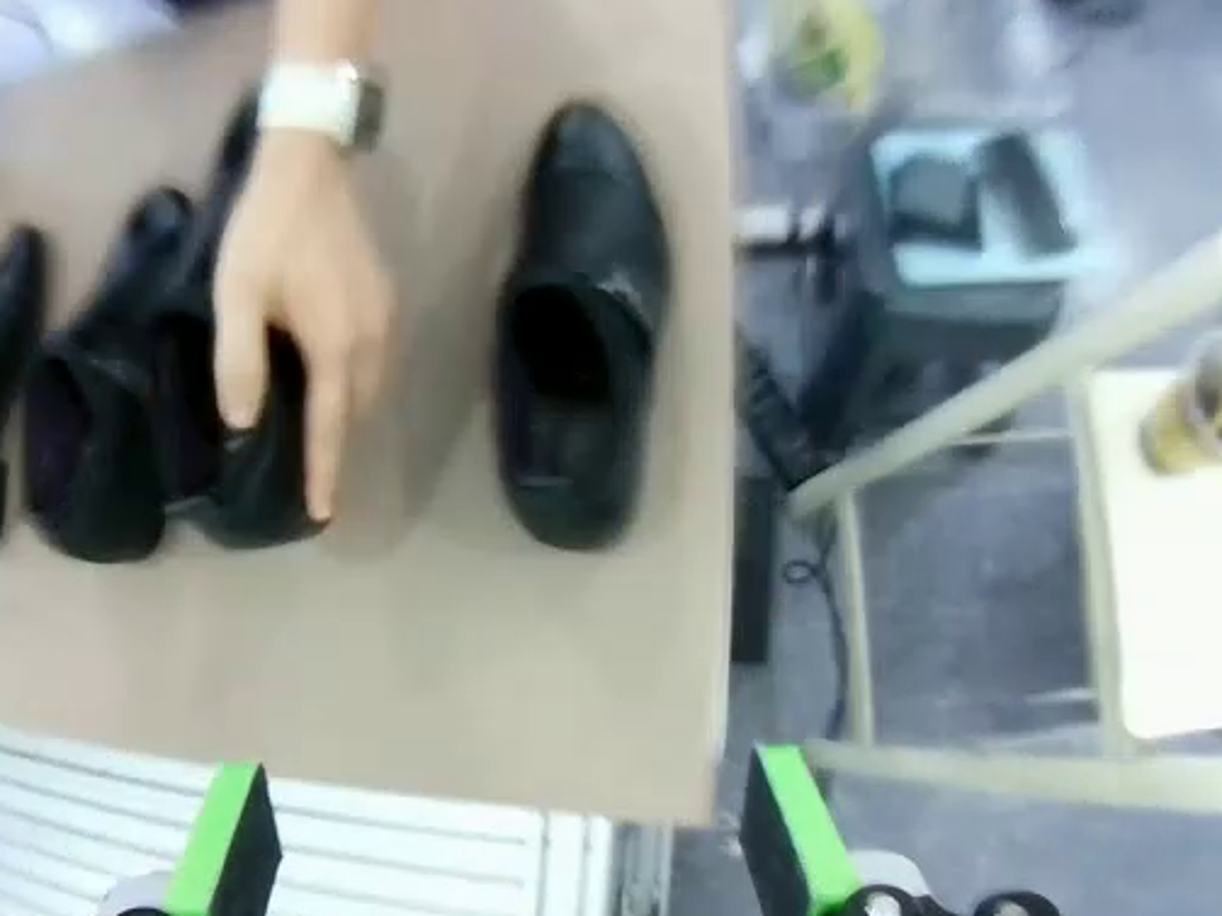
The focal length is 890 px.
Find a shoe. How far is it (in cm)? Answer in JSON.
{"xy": [584, 300], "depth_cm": 41.5}
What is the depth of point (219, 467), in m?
0.44
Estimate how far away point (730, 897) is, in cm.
123.0
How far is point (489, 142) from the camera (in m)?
0.55
